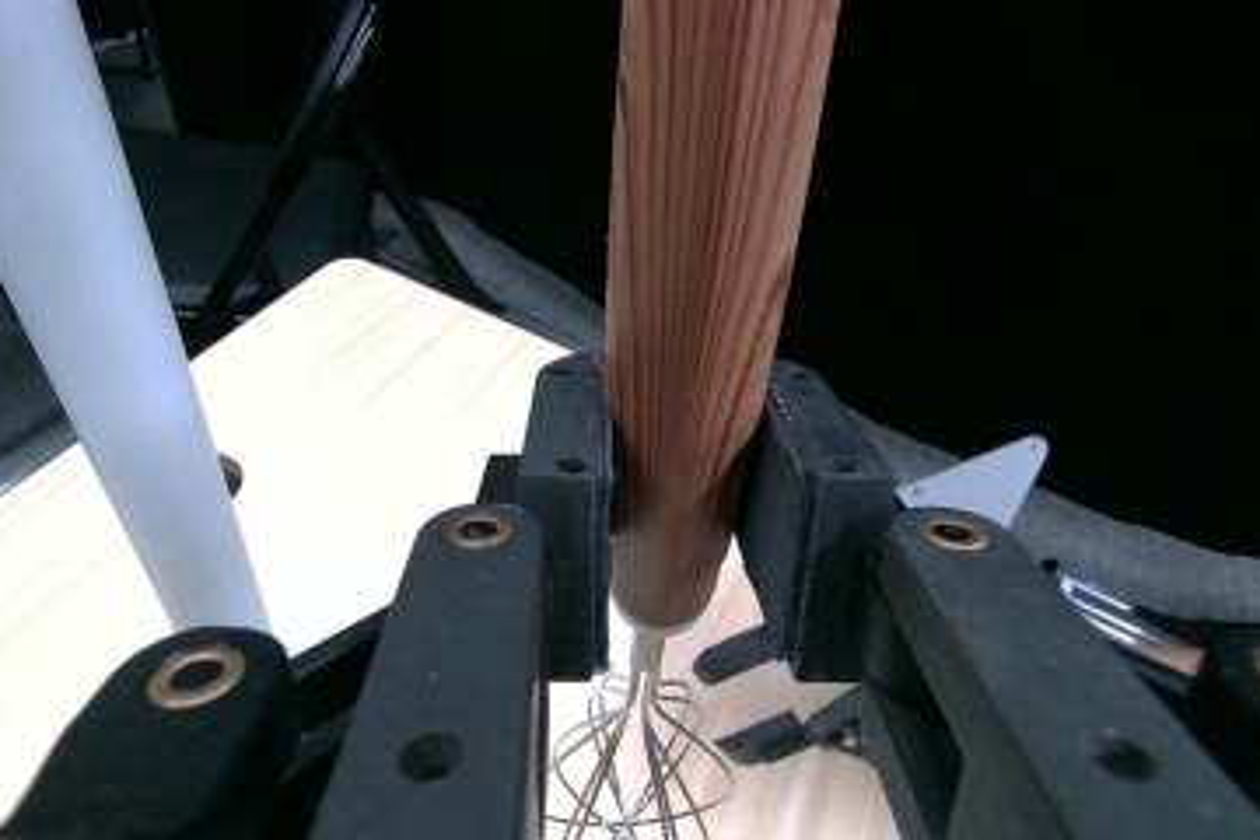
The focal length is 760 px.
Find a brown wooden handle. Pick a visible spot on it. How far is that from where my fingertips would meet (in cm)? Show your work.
Where the fingertips would meet: pixel (690, 433), depth ≈ 11.2 cm
Brown wooden handle: pixel (722, 61), depth ≈ 6.7 cm
Forward = object depth - fingertip depth = 6.7 - 11.2 = -4.5 cm
Right of the fingertips ≈ -0.1 cm
Down from the fingertips ≈ -3.4 cm
Total distance = sqrt(forward^2 + right^2 + down^2) = sqrt((-4.5)^2 + (-0.1)^2 + (-3.4)^2) = 5.6 cm
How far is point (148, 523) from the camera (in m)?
0.136
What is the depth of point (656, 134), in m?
0.073
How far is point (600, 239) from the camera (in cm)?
146.9
